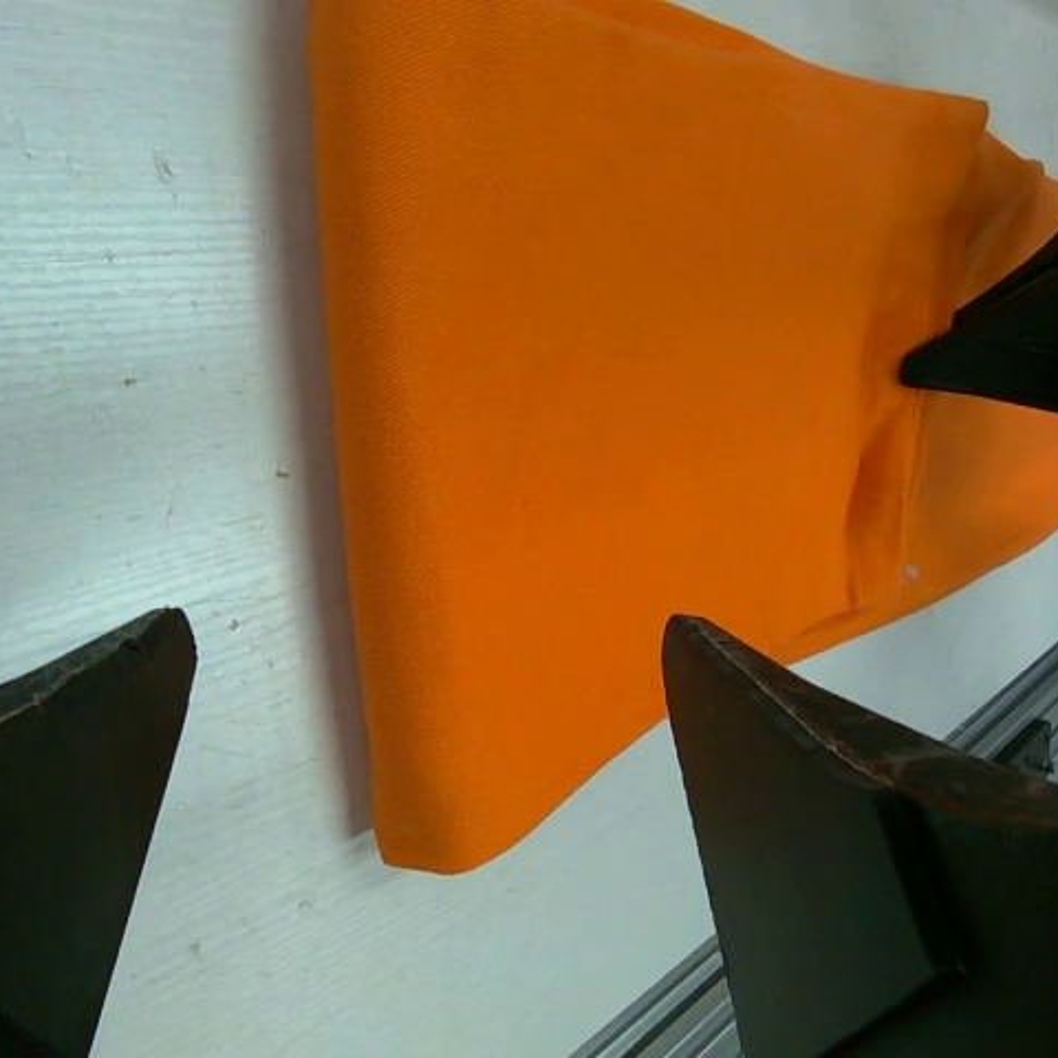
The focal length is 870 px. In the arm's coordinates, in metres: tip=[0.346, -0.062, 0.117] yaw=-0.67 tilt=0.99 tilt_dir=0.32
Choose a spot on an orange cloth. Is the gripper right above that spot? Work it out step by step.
Orange cloth: at (644, 252)
Going straight down, the gripper lands at: (193, 568)
Error right in the image ≈ 0.146 m
Error up in the image ≈ 0.096 m
Image right, in the arm's axes = (cos(yaw), sin(yaw)) = (cos(-0.67), sin(-0.67)) = (0.784, -0.621)
Image up, in the arm's axes = (-sin(yaw), cos(yaw)) = (0.621, 0.784)
Move = error right × image right + error up × image up = 0.146 × (0.784, -0.621) + 0.096 × (0.621, 0.784) = (0.174, -0.015) m
Target = tip + move = (0.346, -0.062) + (0.174, -0.015) = (0.520, -0.077) m
Distance to move = √(0.174² + (-0.015)²) = 0.175 m
Lined up (within 0.02 m)? 0.175 ≥ 0.02, so no
